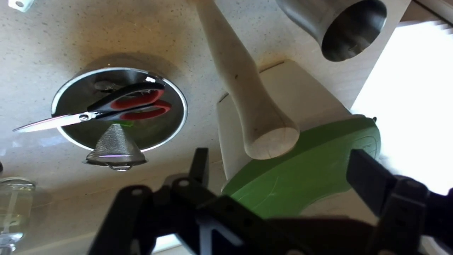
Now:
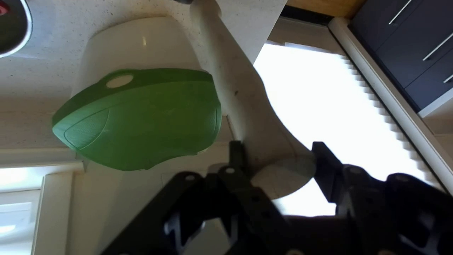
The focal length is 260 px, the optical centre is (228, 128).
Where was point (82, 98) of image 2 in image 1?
[250, 172]
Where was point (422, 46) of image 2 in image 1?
out of view
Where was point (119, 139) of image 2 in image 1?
[282, 198]
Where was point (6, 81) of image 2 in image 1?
[153, 154]
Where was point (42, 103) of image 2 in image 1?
[178, 164]
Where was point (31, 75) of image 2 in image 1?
[171, 145]
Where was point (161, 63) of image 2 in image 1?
[314, 119]
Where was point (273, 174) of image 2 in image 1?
moved
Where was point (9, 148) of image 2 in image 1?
hidden
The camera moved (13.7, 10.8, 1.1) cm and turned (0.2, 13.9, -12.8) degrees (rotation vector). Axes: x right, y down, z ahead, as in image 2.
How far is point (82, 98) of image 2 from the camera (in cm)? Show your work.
Same point in image 1: (250, 172)
Lens distortion: small
Corrected for the turn = (250, 172) rotated by (-0.2, -13.9, 12.8) degrees = (176, 170)
Parallax in x = 176 − 82 = 94 px
Pixels from centre = 176 − 228 = -52 px
Depth = (focal length × move right − pixels from centre × move ahead) ÷ parallax = (260 × 13.7 − (-52) × 1.1) ÷ 94 = (3562 − (-57.2)) ÷ 94 = 3619.2 ÷ 94 = 38.5 cm
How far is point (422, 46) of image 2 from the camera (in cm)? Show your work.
Same point in image 1: out of view, so can't triangulate
Depth ≈ 136.9 cm
